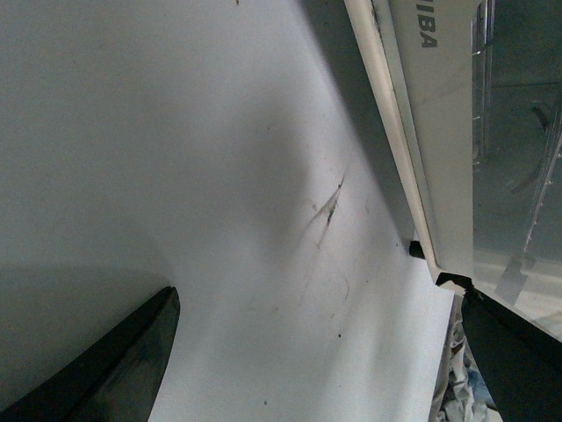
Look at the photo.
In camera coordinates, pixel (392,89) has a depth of 13.4 centimeters.
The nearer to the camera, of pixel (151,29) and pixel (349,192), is pixel (151,29).
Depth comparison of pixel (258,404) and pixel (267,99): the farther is pixel (258,404).
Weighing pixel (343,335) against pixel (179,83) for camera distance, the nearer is pixel (179,83).
